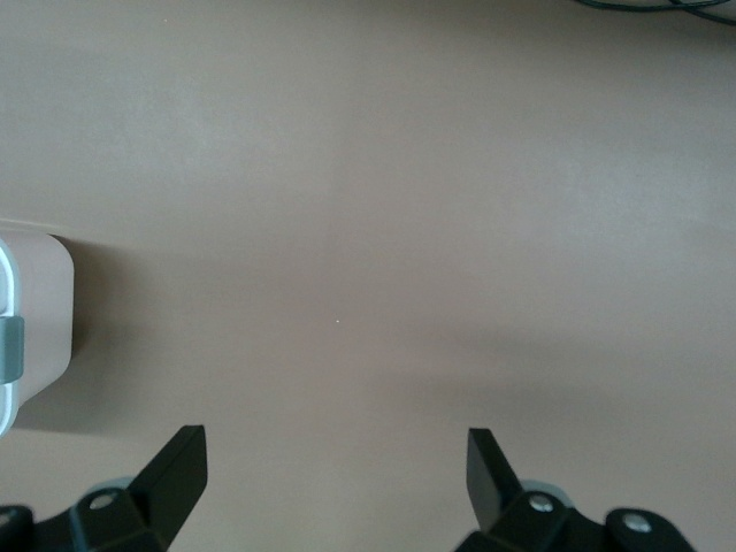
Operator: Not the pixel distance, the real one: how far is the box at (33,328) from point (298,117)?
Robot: around 0.371 m
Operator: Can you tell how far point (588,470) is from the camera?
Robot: around 0.625 m
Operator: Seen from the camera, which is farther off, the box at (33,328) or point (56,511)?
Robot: point (56,511)
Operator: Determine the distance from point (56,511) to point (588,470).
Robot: around 0.737 m
